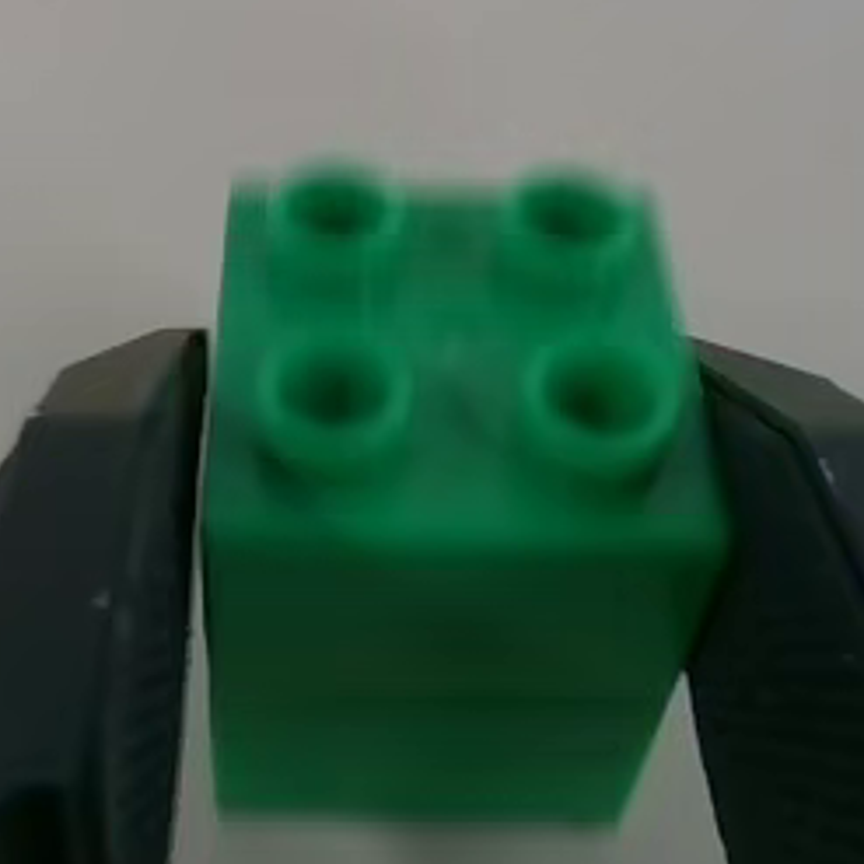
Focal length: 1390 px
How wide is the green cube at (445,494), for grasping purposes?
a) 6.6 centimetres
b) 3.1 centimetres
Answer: b) 3.1 centimetres
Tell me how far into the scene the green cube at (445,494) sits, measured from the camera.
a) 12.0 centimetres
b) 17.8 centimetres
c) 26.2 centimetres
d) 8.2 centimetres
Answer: d) 8.2 centimetres
